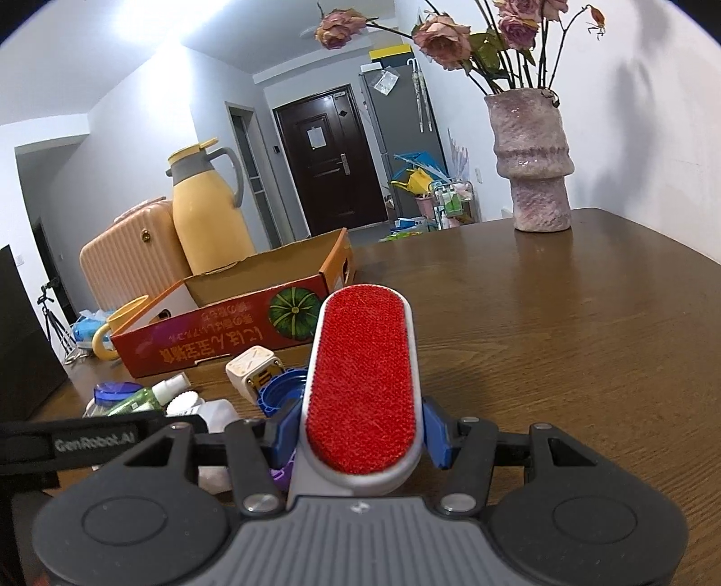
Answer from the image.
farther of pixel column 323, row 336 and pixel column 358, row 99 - Pixel column 358, row 99
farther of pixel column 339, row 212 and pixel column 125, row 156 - Pixel column 339, row 212
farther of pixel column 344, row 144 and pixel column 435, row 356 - Pixel column 344, row 144
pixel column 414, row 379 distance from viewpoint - 0.5 feet
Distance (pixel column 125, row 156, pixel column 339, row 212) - 9.9 feet
